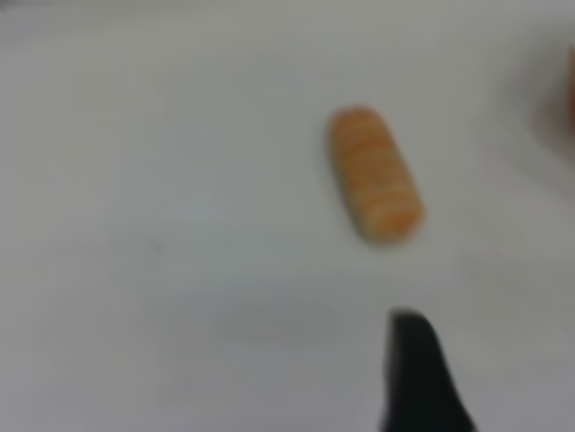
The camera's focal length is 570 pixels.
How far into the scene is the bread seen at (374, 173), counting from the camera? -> 20.3 inches
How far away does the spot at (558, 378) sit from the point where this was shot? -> 18.0 inches
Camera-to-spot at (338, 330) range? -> 18.7 inches
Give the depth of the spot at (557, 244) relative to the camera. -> 20.6 inches
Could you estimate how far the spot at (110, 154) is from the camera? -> 22.7 inches
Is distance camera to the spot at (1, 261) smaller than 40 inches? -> Yes
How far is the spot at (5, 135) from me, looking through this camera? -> 23.1 inches
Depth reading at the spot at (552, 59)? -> 26.0 inches
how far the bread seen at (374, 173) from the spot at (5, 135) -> 14.7 inches
